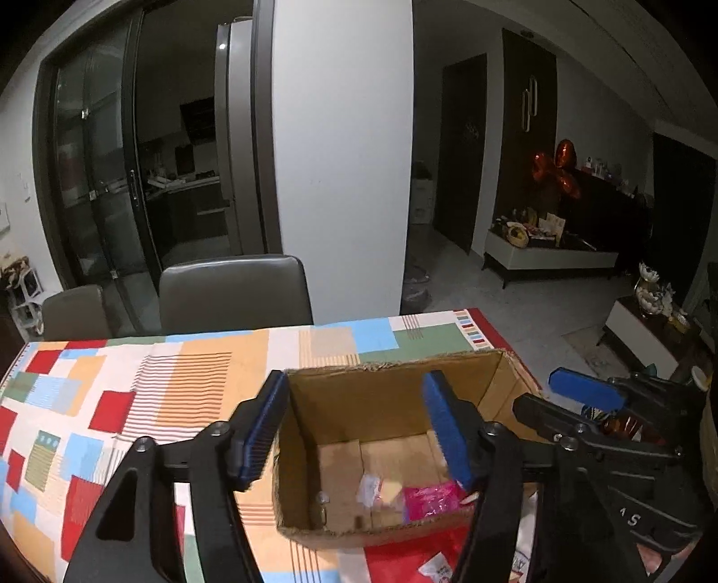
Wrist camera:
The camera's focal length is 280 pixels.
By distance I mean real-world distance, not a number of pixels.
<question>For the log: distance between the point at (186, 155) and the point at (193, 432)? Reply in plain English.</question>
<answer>Close to 373.3 cm.</answer>
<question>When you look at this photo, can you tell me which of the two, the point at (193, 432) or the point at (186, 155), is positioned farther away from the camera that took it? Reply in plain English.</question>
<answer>The farther one is the point at (186, 155).</answer>
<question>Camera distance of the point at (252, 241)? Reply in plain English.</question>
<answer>That's 132.7 cm.</answer>
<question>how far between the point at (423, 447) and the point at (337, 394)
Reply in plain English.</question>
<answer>15.1 cm or so.</answer>
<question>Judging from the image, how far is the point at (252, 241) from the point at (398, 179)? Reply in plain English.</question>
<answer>Around 78.5 cm, point to point.</answer>
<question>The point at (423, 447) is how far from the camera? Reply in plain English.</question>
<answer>Roughly 31.2 cm.</answer>
